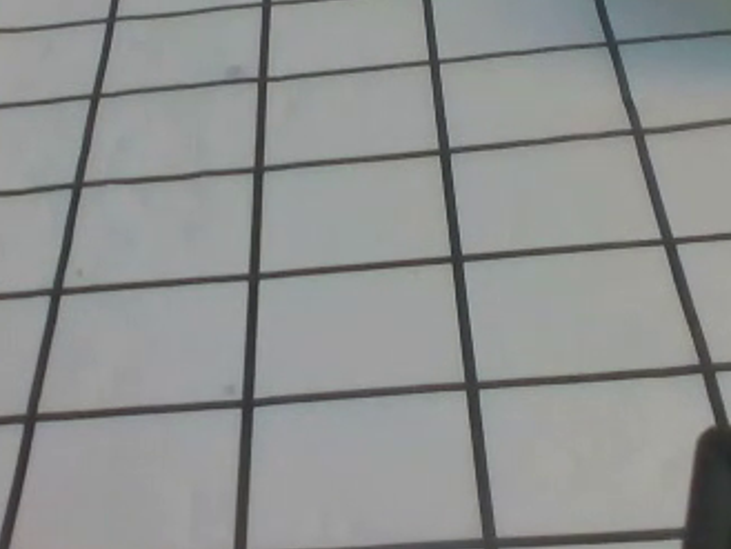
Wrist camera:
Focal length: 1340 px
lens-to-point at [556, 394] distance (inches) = 11
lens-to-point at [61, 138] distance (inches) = 15
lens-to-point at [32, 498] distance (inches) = 11
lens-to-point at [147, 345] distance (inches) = 12
